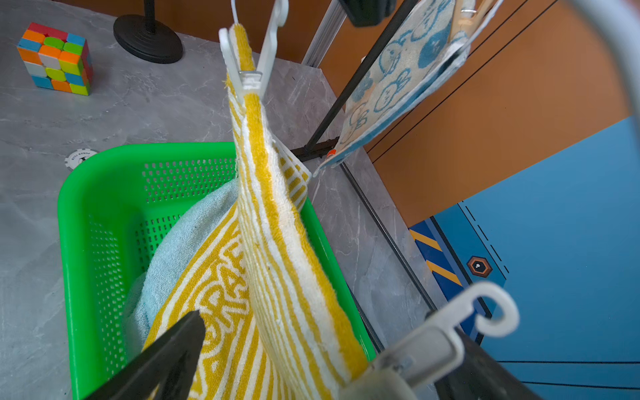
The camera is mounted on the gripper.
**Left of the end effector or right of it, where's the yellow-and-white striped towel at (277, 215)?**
left

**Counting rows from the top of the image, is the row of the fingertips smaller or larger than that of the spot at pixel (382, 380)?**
smaller

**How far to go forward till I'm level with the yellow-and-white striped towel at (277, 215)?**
1.4 inches

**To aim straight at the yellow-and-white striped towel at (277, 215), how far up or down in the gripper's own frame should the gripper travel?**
up 1.1 inches

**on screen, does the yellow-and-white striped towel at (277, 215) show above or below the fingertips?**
above

